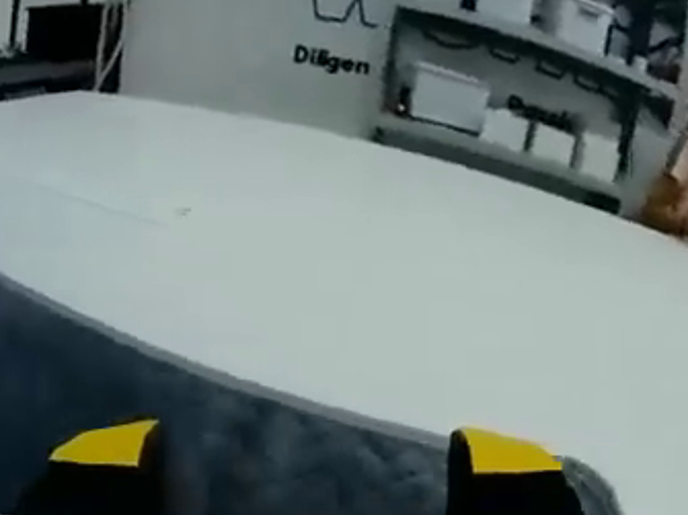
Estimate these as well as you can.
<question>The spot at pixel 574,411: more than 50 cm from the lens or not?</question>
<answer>no</answer>
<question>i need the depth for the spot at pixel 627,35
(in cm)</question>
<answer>200.3 cm</answer>
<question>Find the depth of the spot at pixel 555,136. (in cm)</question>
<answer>201.8 cm</answer>
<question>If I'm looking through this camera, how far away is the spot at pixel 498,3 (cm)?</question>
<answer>159.3 cm</answer>
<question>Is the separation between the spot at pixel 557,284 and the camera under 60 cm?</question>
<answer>yes</answer>
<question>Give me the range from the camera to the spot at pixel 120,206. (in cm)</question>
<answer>34.0 cm</answer>
